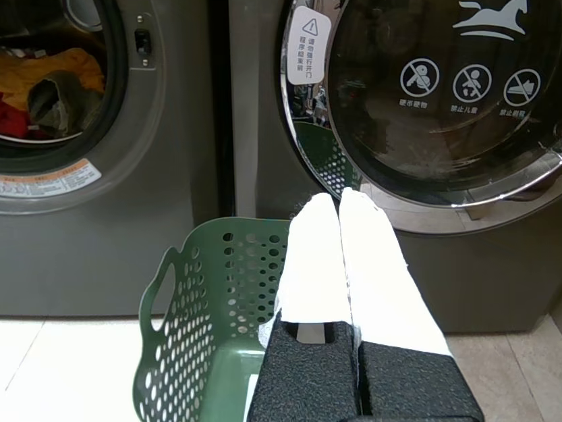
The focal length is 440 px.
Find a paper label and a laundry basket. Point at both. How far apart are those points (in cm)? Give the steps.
Paper label: pixel (310, 23), depth ≈ 56.1 cm
Laundry basket: pixel (202, 356), depth ≈ 77.5 cm
Difference in the image plane ≈ 51.8 cm
Depth difference = 77.5 - 56.1 = 21.4 cm
Distance = sqrt(difference in the image plane^2 + depth difference^2) = sqrt(51.8^2 + 21.4^2) = 56.0 cm
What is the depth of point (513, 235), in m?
0.775
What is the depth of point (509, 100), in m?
0.628
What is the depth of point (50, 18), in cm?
105.4
